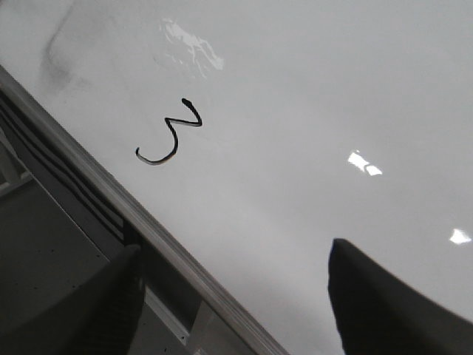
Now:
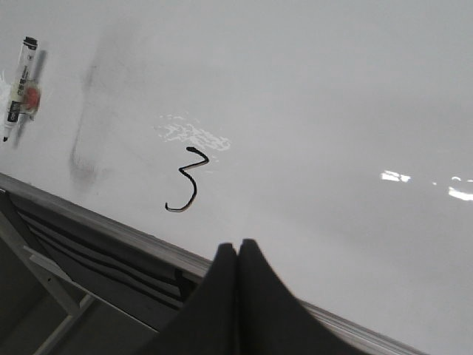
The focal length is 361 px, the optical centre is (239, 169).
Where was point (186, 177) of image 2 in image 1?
[170, 131]
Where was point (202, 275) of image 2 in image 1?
[151, 238]
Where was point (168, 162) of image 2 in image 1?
[155, 105]
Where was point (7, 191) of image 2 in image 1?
out of view
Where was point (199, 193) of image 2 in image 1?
[178, 154]
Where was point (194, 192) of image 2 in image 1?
[173, 151]
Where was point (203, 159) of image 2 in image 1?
[196, 120]
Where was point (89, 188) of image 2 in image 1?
[57, 92]
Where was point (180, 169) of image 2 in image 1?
[166, 119]
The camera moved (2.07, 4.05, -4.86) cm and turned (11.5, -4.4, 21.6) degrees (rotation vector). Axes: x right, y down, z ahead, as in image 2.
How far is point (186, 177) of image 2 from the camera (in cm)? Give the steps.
Match in image 1: (170, 131)
Lens distortion: small
Corrected for the turn = (170, 131) rotated by (-11.5, 4.4, -21.6) degrees = (202, 225)
Disparity in y = 225 - 177 = 48 px
Pixels from centre = 225 - 169 = 56 px
Depth = (focal length * move down - pixels from centre * move ahead) / disparity = (361 * 4.05 - 56 * (-4.86)) / 48 = (1462.05 - (-272.16)) / 48 = 1734.21 / 48 = 36.1 cm
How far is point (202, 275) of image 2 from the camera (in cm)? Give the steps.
Match in image 1: (151, 238)
Lens distortion: small
Corrected for the turn = (151, 238) rotated by (-11.5, 4.4, -21.6) degrees = (221, 339)
Disparity in y = 339 - 275 = 64 px
Pixels from centre = 339 - 169 = 170 px
Depth = (focal length * move down - pixels from centre * move ahead) / disparity = (361 * 4.05 - 170 * (-4.86)) / 64 = (1462.05 - (-826.2)) / 64 = 2288.25 / 64 = 35.8 cm
